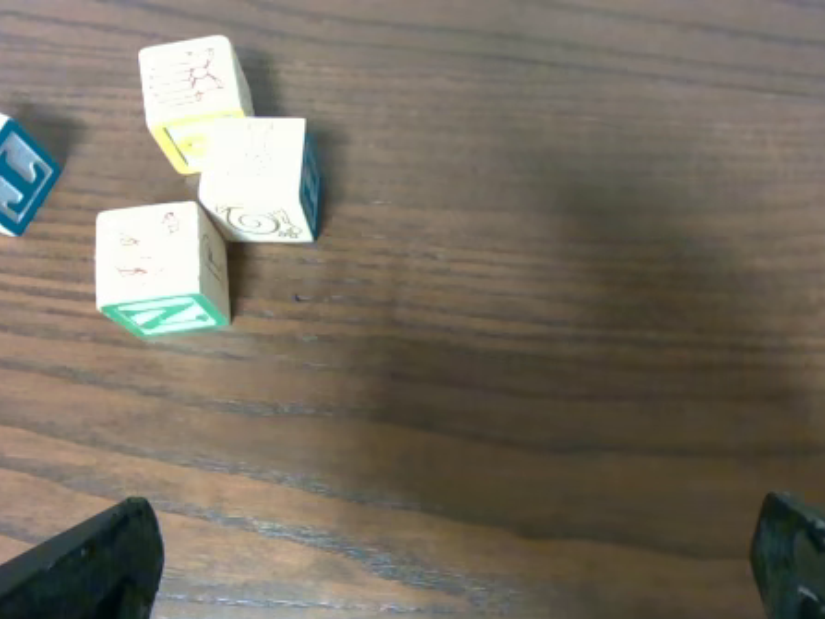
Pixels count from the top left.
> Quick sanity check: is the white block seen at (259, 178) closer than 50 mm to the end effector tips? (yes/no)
No
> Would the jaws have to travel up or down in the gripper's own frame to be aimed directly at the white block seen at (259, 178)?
Up
